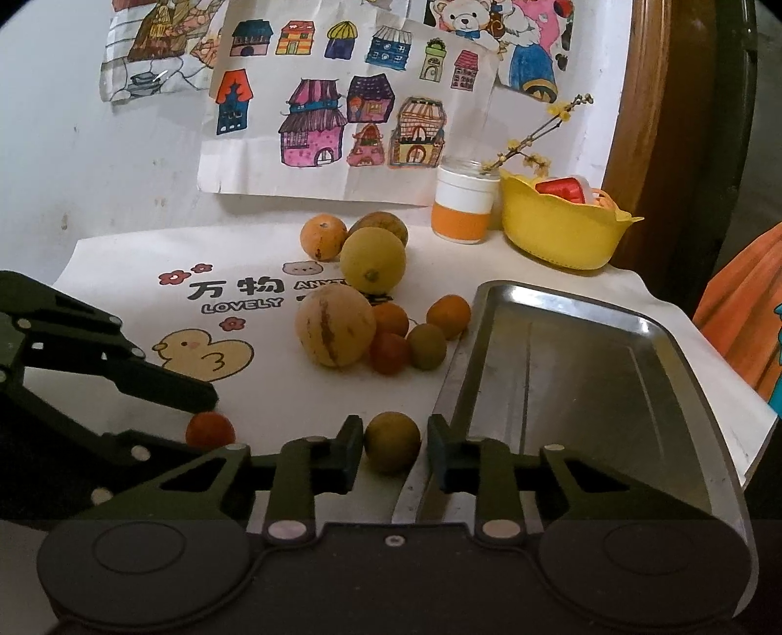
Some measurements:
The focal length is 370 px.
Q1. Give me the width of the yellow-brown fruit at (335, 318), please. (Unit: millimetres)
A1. 46 millimetres

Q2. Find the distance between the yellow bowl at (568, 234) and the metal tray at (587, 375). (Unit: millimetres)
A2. 229 millimetres

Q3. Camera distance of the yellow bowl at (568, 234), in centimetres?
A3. 40.1 centimetres

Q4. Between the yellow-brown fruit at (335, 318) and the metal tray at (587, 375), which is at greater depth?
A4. The metal tray

